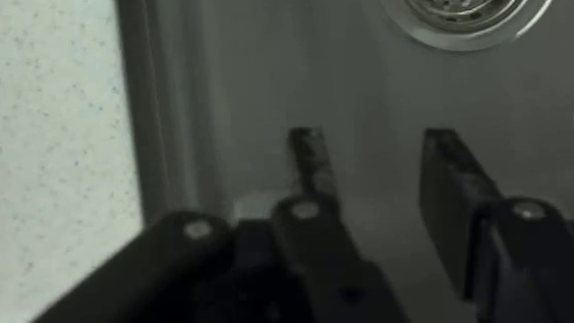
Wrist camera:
Of pixel 23,319 and pixel 345,16, which one is farther from the camera? Reply in plain English.
Answer:
Pixel 345,16 sits farther back.
Let me know the depth of pixel 524,284. Reply in plain English.
Answer:
The camera is 116 mm from pixel 524,284.
distance from camera to pixel 113,161? Reply in plain English.
Answer:
292 mm.
am i right that pixel 61,19 is further from camera than pixel 262,203
Answer yes or no.
Answer:
no
Is the gap between the camera and pixel 99,243 smaller than 100 mm? Answer yes or no.
Answer:
no
